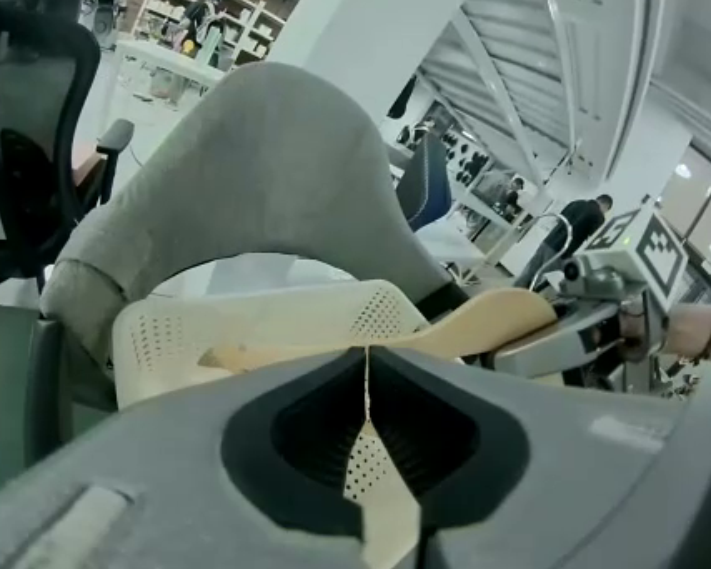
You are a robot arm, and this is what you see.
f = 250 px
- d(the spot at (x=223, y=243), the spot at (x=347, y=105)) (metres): 0.260
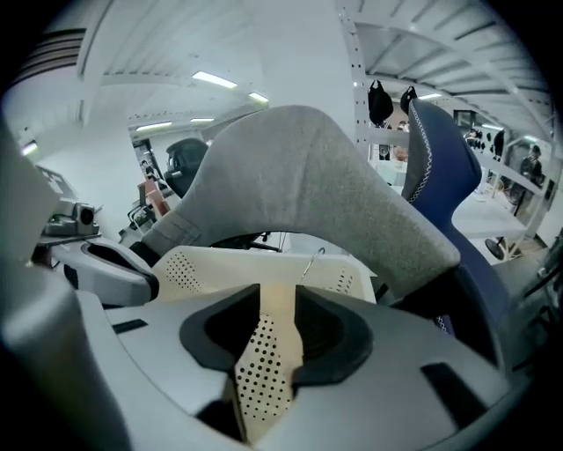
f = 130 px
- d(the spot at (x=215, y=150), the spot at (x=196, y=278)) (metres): 0.303
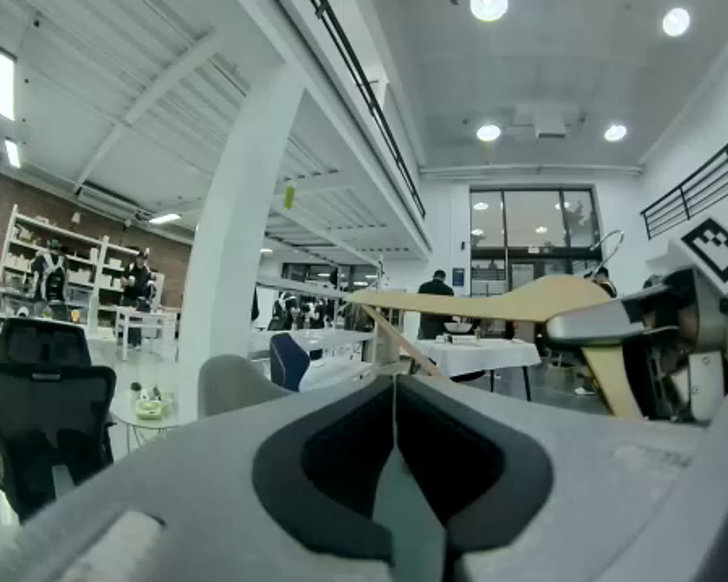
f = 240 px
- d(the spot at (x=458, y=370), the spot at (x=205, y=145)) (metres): 3.497
